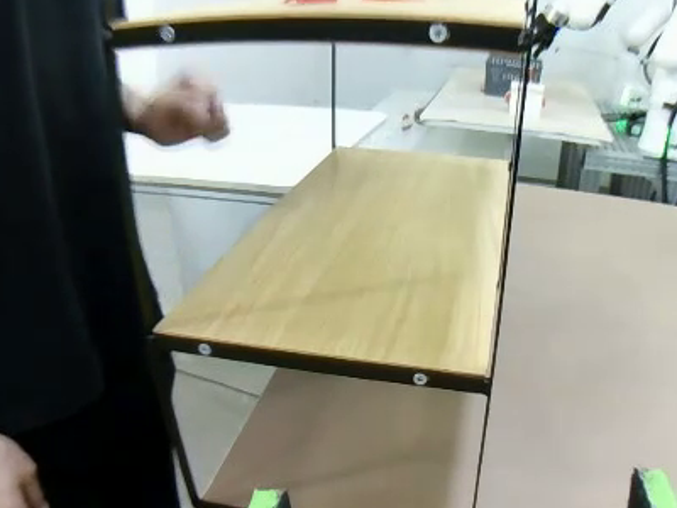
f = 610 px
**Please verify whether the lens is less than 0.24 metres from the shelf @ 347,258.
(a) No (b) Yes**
(a) No

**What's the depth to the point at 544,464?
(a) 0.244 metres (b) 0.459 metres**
(b) 0.459 metres

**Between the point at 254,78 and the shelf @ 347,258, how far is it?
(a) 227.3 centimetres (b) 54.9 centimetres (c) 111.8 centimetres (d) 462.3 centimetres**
(a) 227.3 centimetres

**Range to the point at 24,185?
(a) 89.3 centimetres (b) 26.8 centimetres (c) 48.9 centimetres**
(c) 48.9 centimetres

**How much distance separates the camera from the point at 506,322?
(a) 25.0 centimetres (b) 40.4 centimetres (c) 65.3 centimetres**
(c) 65.3 centimetres

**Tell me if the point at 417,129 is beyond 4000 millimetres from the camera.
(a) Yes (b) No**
(b) No

